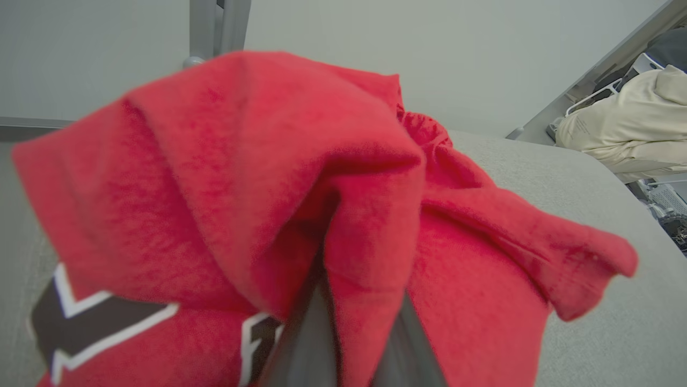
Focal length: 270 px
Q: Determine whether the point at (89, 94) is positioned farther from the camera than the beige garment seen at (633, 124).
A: Nope.
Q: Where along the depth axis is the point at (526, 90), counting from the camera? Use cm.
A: 69.0 cm or so.
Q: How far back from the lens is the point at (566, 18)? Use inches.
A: It's roughly 21.1 in from the lens.
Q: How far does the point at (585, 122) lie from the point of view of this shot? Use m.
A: 1.100 m.
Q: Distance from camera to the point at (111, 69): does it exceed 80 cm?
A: Nope.
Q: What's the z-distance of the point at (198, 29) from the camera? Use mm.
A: Its depth is about 394 mm.
